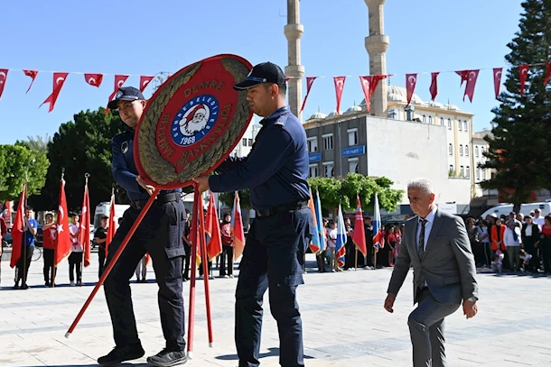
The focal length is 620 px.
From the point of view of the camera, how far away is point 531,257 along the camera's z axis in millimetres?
19321

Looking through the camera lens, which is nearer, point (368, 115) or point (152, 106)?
point (152, 106)

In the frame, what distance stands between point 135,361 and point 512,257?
17.0 metres

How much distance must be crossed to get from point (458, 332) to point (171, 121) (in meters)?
5.06

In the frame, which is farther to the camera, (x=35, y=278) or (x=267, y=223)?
(x=35, y=278)

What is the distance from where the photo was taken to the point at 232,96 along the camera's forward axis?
440cm

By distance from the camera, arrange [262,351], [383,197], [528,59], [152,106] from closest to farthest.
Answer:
[152,106]
[262,351]
[528,59]
[383,197]

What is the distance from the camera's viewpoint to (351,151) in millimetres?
58087

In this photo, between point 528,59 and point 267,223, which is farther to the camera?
point 528,59

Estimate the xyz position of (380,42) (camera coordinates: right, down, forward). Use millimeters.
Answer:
(10194, -13648, 60203)

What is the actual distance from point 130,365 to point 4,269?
19.7 m

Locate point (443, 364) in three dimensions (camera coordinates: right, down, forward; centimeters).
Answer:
(124, 134, 457)

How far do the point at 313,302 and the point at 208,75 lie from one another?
7453 mm

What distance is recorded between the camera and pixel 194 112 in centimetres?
451

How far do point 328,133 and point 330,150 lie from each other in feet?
5.63

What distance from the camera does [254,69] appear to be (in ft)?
13.4

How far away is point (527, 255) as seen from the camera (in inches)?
763

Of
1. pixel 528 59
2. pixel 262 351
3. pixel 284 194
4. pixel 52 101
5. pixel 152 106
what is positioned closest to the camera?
pixel 284 194

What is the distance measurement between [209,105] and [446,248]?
200 cm

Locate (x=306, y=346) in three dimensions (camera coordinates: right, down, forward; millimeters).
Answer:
(345, 1807, 6870)

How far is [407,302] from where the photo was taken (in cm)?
1108

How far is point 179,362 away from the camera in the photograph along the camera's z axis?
4.77 m

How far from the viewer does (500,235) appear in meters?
20.2
